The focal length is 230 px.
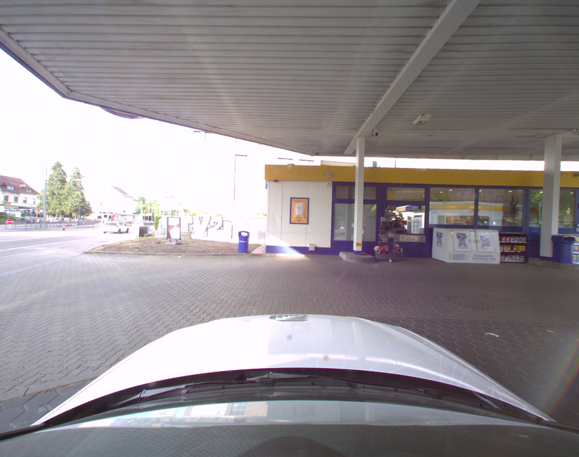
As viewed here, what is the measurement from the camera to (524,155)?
35.1 feet

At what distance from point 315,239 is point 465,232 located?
5.31 meters

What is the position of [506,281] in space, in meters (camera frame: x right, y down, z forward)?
(5.62, 1.36, 6.15)

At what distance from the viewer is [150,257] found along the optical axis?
947 cm

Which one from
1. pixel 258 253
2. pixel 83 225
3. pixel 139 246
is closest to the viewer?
pixel 258 253

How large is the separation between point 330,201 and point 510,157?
28.8ft

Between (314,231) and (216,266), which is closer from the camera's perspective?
(216,266)

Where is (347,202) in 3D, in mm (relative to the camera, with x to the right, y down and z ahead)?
(2298, -1041, 9329)

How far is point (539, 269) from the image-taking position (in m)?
7.59

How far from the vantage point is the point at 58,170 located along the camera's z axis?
6225 cm

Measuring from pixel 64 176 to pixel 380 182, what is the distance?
281ft

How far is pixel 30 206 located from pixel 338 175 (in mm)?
98992

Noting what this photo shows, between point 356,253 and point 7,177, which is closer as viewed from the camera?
point 356,253

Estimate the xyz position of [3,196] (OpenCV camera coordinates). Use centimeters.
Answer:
(-7709, -863, 6113)

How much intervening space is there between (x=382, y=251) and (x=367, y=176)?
301 centimetres

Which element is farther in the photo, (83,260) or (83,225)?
(83,225)

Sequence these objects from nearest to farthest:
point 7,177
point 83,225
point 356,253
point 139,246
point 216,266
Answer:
point 216,266
point 356,253
point 139,246
point 83,225
point 7,177

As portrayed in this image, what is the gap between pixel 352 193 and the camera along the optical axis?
30.9 feet

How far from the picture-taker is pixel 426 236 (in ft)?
30.6

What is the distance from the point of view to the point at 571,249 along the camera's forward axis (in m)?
8.78

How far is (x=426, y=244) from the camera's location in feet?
30.6

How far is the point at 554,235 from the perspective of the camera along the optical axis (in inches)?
320

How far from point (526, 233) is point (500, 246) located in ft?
4.40
